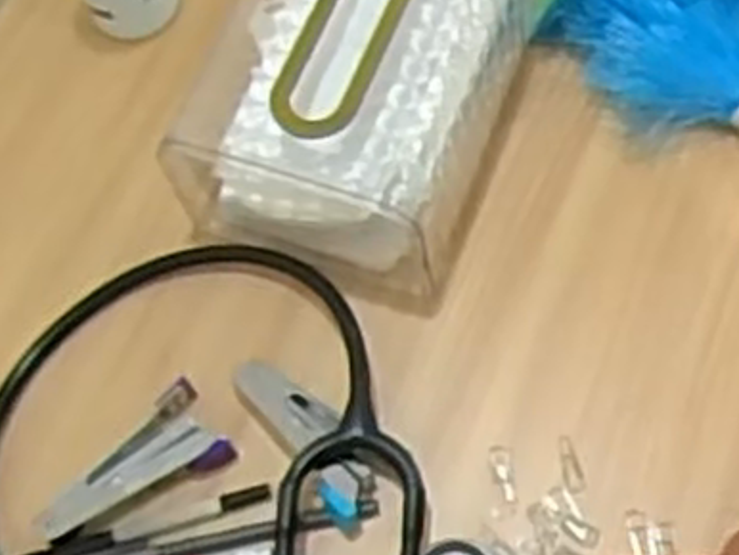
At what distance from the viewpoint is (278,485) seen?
642mm

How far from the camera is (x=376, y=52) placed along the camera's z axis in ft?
2.083

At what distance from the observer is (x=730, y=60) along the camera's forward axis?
670 mm

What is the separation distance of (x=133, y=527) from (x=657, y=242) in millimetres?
281

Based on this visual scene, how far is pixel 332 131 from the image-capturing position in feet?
2.019

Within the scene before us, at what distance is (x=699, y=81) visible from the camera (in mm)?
672

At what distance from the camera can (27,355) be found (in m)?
0.683

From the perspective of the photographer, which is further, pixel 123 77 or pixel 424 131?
pixel 123 77

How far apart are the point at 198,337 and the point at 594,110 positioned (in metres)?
0.232

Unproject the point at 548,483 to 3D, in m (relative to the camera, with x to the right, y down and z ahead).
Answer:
(0.082, 0.094, 0.629)

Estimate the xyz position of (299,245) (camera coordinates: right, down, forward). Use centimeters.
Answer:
(-3.4, -1.6, 68.5)

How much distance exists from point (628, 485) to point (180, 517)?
8.09 inches

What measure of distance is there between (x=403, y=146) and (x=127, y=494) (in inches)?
7.97

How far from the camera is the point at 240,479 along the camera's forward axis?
64.9 centimetres

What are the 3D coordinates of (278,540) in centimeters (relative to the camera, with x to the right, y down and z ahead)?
(-4.0, 11.6, 61.9)

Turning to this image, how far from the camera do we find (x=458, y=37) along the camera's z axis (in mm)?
657

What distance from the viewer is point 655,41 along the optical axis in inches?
26.75

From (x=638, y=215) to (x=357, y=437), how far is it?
0.583 ft

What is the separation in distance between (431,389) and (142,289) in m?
0.151

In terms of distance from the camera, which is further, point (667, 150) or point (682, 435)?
point (667, 150)

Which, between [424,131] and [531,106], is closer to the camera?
[424,131]
